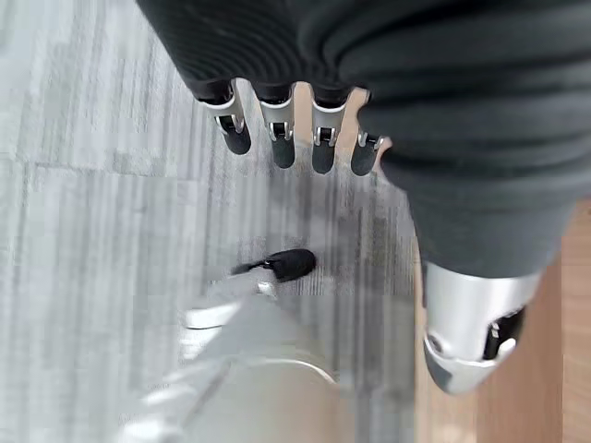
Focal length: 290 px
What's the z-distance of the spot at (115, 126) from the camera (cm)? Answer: Somewhere near 58.4 centimetres.
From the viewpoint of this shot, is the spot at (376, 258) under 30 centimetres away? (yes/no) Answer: No
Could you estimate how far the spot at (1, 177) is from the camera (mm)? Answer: The spot at (1, 177) sits about 549 millimetres away.
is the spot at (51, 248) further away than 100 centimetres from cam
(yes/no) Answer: No
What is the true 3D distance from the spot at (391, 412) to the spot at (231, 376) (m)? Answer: Roughly 0.652 metres.
